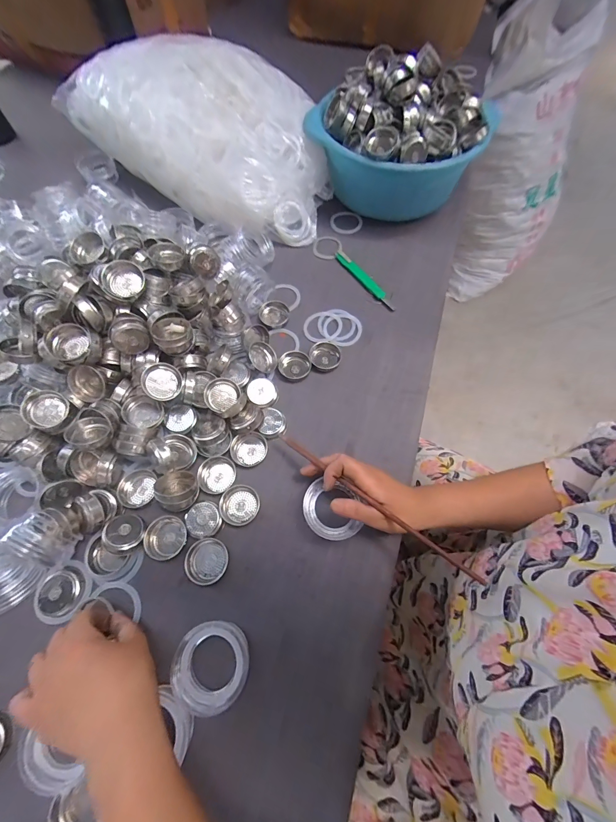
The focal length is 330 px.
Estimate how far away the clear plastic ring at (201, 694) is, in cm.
30.8
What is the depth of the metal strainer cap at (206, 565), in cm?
35.4
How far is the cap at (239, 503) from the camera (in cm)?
37.7
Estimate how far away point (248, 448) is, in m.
0.399
